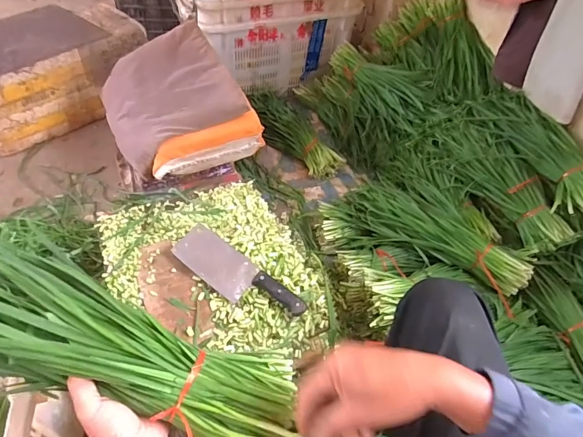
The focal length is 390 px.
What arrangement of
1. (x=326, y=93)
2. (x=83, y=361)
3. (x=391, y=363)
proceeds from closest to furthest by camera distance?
(x=391, y=363)
(x=83, y=361)
(x=326, y=93)

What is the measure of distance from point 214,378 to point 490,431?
0.883 feet

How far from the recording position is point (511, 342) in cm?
87.0

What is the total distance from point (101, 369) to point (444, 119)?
1.111 meters

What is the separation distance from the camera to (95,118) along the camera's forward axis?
1518 millimetres

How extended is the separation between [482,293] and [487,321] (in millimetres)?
457

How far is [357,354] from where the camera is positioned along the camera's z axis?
35.7cm

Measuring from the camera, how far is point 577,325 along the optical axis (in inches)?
35.56

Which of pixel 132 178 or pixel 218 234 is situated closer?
pixel 218 234

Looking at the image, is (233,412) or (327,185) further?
(327,185)

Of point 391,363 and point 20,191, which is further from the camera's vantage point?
point 20,191

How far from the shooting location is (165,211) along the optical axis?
89.0 cm

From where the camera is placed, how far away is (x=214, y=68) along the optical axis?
1.118m

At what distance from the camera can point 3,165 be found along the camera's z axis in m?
1.381

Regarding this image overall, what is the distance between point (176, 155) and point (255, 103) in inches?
22.45

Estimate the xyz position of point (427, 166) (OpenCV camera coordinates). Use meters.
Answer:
(0.407, -0.157, 1.173)

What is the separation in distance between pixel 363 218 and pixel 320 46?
0.761m

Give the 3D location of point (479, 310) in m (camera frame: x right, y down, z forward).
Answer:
(0.267, 0.131, 0.557)

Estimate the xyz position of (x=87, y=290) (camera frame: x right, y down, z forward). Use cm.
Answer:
(-23.2, 8.2, 44.0)

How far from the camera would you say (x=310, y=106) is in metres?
1.567

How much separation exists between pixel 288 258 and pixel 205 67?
26.26 inches

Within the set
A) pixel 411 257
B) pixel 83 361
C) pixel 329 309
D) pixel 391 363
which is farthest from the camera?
pixel 411 257

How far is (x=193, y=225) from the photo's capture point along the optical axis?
0.817 m
